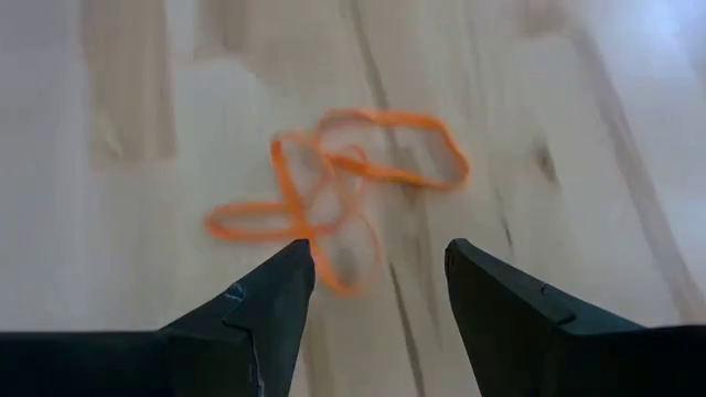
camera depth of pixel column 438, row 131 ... 18 centimetres
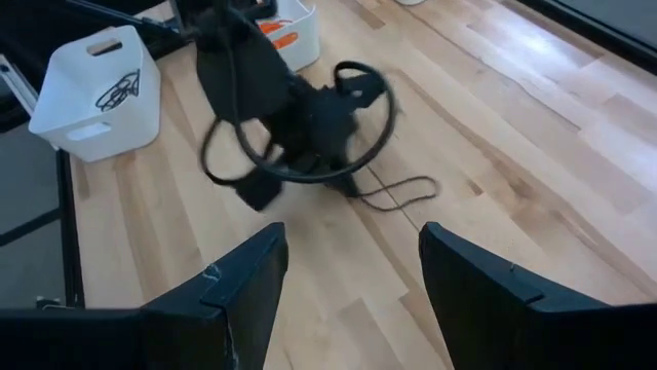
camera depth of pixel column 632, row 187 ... 34 centimetres
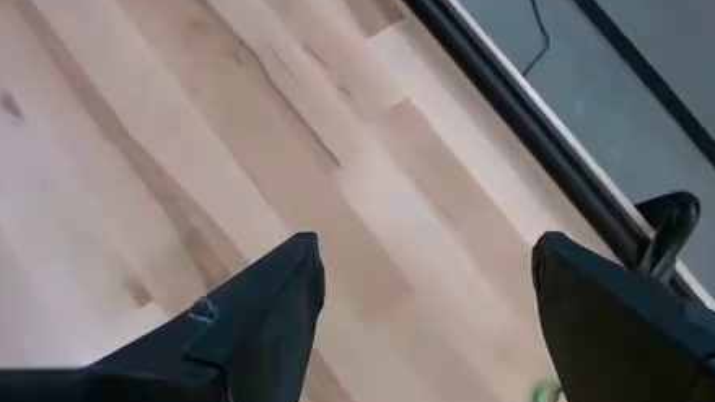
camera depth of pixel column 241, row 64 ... 38 centimetres
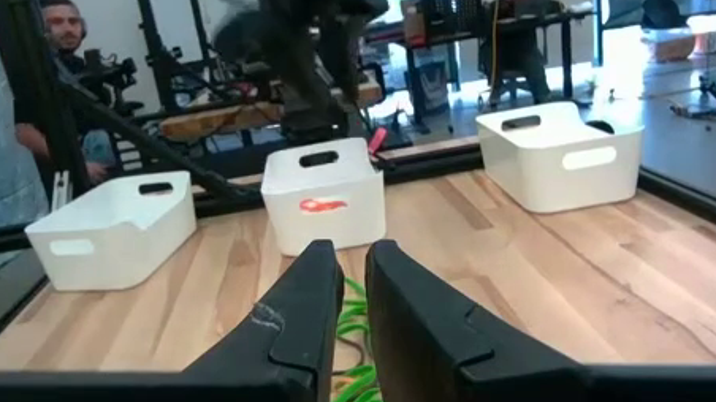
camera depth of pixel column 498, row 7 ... 344 centimetres
